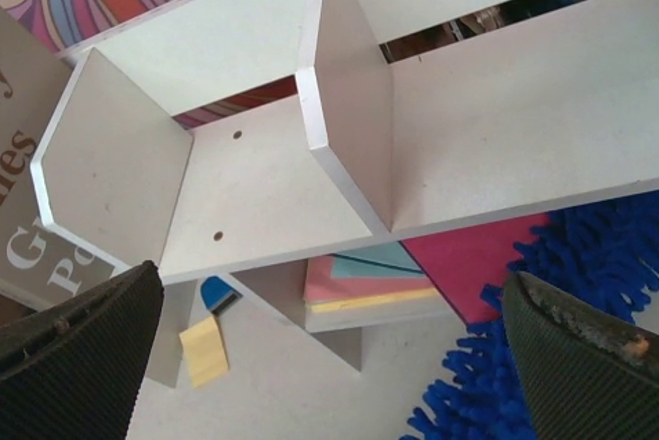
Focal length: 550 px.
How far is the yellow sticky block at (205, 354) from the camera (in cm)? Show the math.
Actual span ≈ 7.4 cm
Edge pixels: (197, 324), (212, 380)
Apparent span = √((212 − 197)² + (380 − 324)²) = 58 px
Distance from the camera = focal length × actual span ÷ apparent span = 550 × 7.4 ÷ 58 = 70.2 cm
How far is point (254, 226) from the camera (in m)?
0.386
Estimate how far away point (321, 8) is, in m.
0.290
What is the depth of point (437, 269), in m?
0.433
